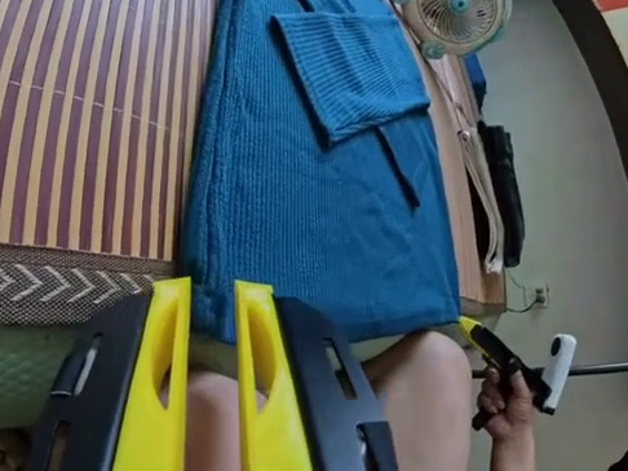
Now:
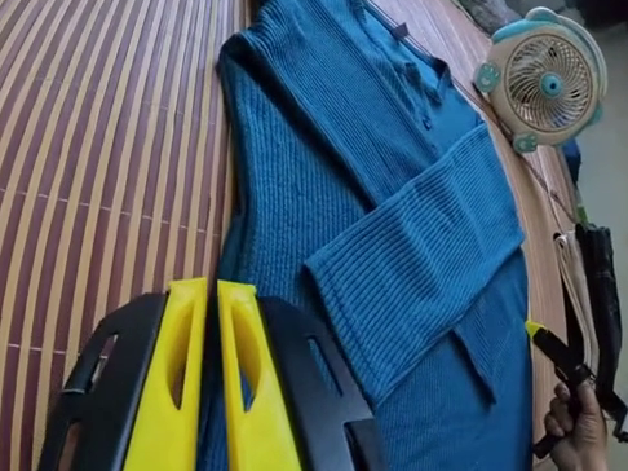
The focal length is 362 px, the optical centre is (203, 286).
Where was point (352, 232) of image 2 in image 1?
[299, 16]
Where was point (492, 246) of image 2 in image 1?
[403, 95]
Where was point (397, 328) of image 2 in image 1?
[336, 98]
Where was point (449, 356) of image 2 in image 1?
[377, 147]
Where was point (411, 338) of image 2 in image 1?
[347, 109]
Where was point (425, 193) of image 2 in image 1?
[349, 27]
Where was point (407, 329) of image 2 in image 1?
[344, 102]
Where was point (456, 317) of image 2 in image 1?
[380, 118]
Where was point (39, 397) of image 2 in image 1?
[97, 24]
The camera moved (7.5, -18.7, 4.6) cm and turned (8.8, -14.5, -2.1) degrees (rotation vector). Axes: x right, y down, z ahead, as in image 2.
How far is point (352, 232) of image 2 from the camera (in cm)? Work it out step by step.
Match in image 1: (299, 16)
Lens distortion: too large to triangulate
Depth by eye ≈ 26.7 cm
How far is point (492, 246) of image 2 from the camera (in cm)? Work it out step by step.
Match in image 1: (403, 95)
Lens distortion: too large to triangulate
Depth by eye ≈ 42.2 cm
